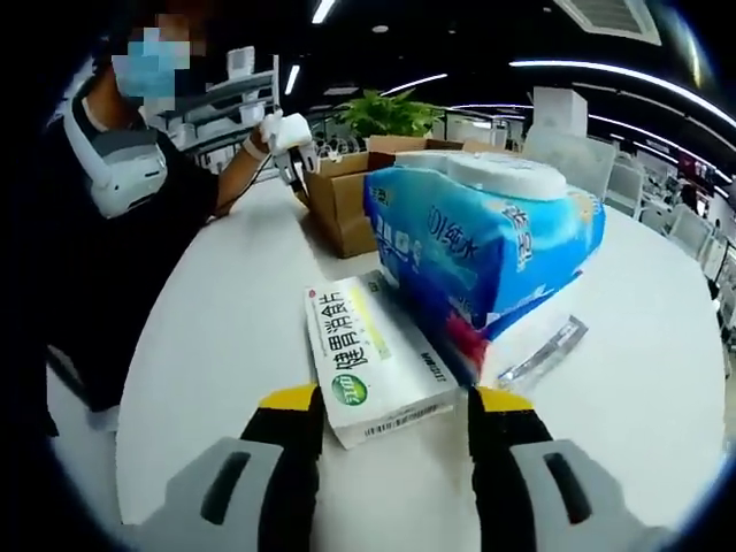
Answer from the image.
Determine whether the tissue pack at (483, 247) or the medicine carton at (368, 358) is closer to the camera. tissue pack
Determine whether the spot at pixel (595, 258) or the spot at pixel (412, 207) is closer to the camera. spot at pixel (412, 207)
Determine whether the spot at pixel (424, 453) or the spot at pixel (240, 212) is closer to the camera. spot at pixel (424, 453)
